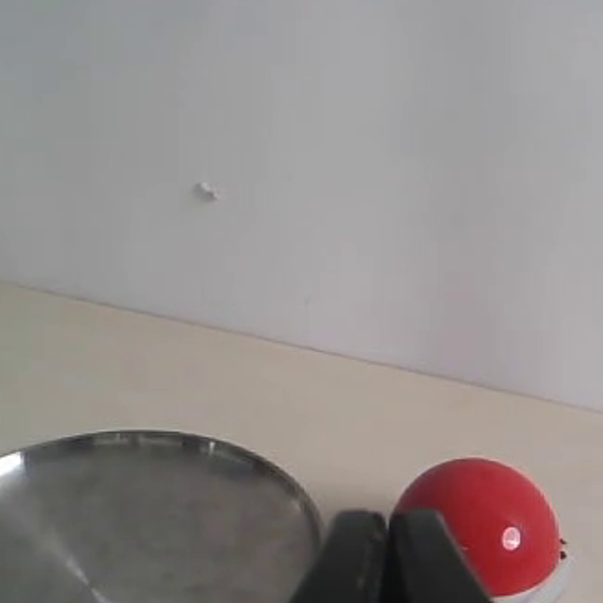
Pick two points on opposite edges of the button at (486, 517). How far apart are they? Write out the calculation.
Actual size ≈ 10.1 cm
Edges: (435, 466), (562, 592)
Apparent size = sqrt((562 - 435)^2 + (592 - 466)^2) = 179 px
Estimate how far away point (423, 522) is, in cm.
11.2
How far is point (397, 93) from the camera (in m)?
0.62
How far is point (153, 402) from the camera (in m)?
0.69
